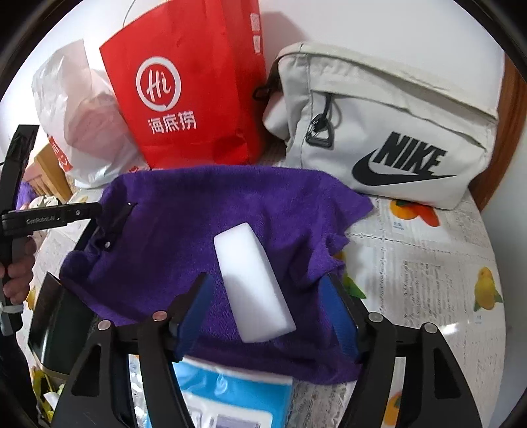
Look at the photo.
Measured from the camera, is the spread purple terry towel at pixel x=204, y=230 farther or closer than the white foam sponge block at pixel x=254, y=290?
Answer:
farther
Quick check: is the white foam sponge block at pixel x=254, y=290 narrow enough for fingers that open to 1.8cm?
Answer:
no
